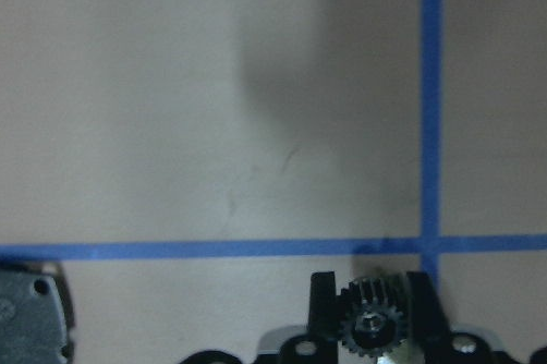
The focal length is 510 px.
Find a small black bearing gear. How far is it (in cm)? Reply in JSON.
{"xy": [373, 308], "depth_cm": 13.9}
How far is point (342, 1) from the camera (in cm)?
21.1
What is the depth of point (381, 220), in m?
0.241
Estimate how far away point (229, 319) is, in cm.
25.1
